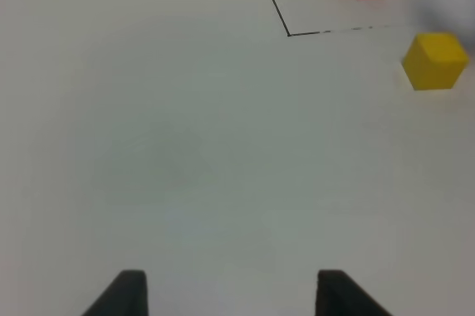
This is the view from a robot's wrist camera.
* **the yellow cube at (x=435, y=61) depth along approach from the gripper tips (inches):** 14.6
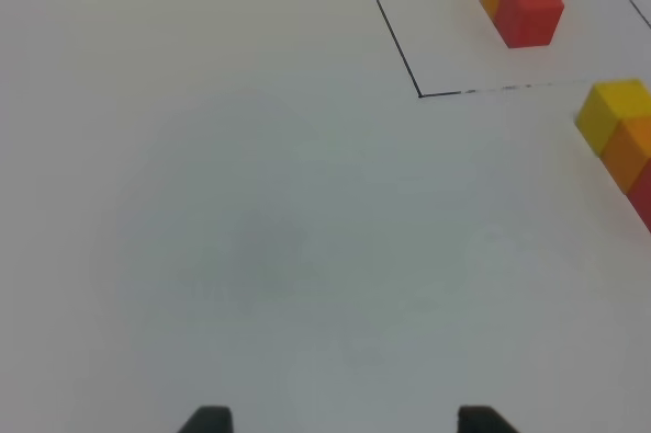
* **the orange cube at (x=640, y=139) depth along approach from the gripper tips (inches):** 14.4
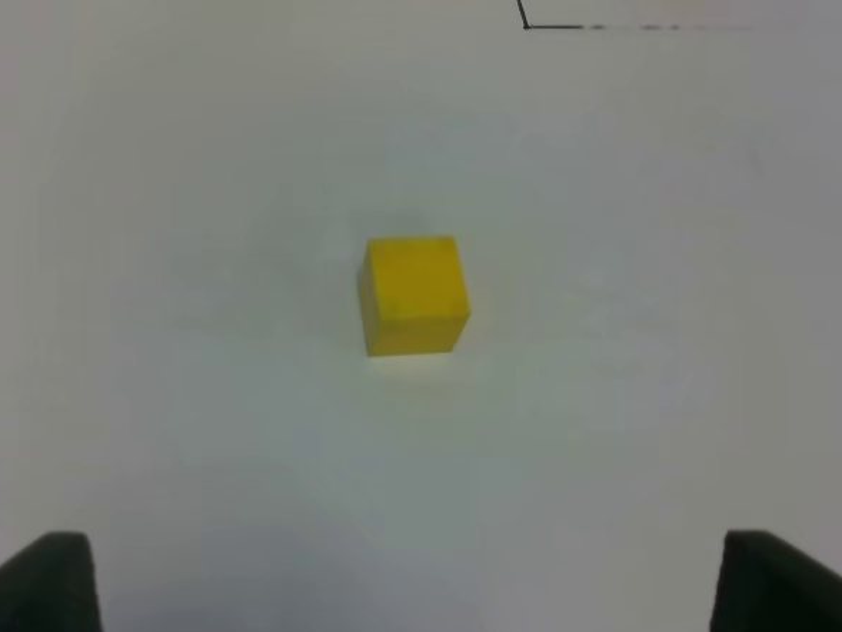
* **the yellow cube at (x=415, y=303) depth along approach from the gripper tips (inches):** 9.1
